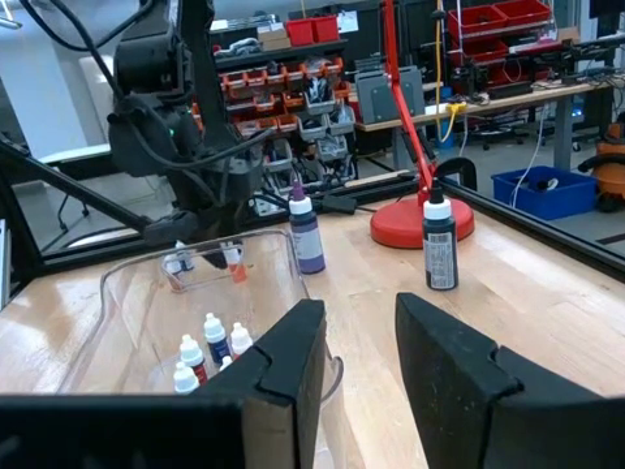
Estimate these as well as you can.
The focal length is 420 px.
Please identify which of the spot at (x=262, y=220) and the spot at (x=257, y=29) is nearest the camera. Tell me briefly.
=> Pretty sure it's the spot at (x=262, y=220).
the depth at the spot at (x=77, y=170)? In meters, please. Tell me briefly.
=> It's about 3.40 meters away.
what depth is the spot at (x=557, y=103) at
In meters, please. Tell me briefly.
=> Maybe 2.33 meters.
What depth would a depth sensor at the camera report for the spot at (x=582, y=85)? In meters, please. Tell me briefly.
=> I'd say 2.22 meters.
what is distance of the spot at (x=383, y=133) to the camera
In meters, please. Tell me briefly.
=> About 2.47 meters.
